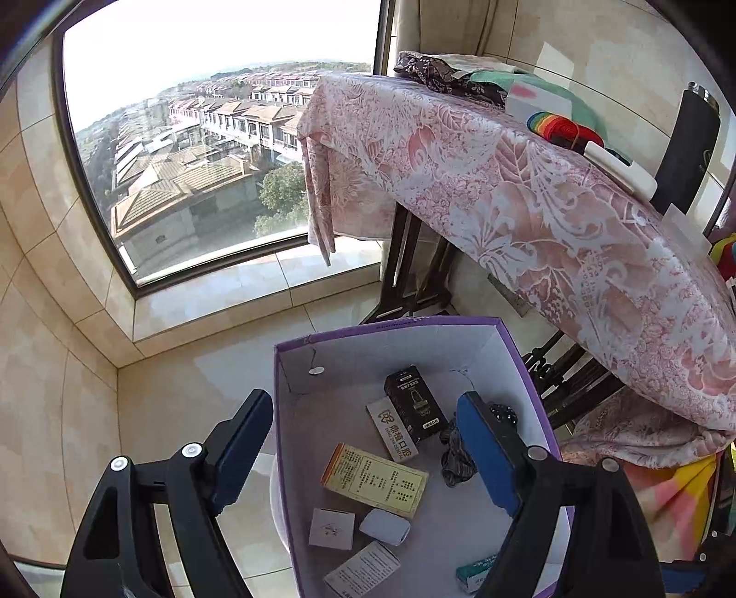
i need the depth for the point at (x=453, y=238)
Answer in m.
0.283 m
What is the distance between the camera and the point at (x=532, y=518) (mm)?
45 mm
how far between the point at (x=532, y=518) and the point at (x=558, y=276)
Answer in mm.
202 mm
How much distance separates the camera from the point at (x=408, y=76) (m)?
0.370 m
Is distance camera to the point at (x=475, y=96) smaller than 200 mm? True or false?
false
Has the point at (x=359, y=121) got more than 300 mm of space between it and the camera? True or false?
true
